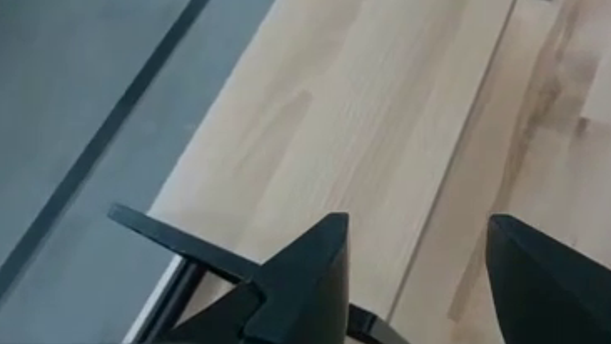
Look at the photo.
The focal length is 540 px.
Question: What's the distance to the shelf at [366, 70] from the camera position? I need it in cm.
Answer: around 40.3 centimeters

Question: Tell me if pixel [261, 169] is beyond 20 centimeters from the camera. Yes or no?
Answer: yes

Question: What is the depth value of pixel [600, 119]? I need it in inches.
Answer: around 18.8 inches

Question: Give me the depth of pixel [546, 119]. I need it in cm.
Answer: around 49.6 centimeters

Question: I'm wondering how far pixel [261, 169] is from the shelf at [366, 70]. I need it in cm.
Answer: around 10.7 centimeters

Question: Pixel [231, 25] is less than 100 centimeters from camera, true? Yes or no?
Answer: no

